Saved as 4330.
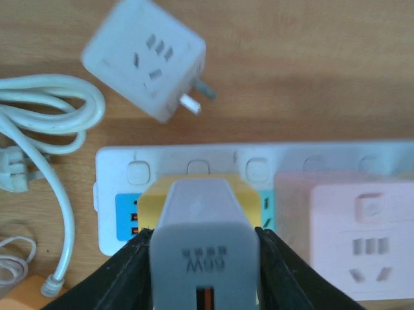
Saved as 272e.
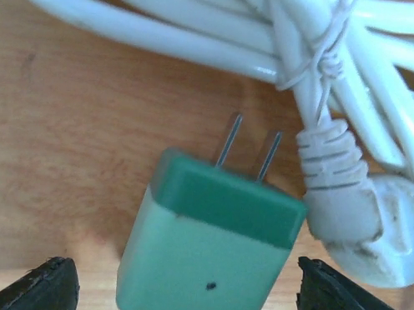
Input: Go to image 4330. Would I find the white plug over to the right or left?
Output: left
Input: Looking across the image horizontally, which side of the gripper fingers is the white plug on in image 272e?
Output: right
